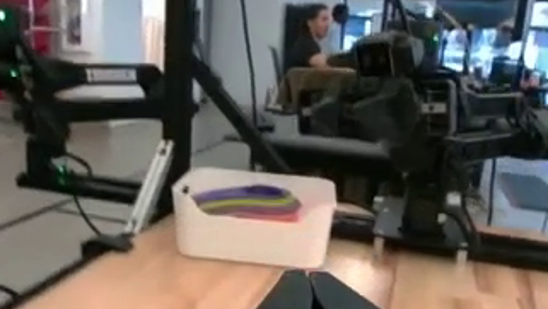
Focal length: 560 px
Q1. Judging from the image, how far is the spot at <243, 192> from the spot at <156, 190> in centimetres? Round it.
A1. 15 centimeters

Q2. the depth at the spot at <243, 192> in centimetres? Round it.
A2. 70 centimeters

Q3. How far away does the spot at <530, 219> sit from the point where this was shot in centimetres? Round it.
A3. 338 centimeters

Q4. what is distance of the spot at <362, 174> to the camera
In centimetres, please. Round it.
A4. 113 centimeters

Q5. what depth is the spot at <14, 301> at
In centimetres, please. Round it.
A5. 51 centimeters

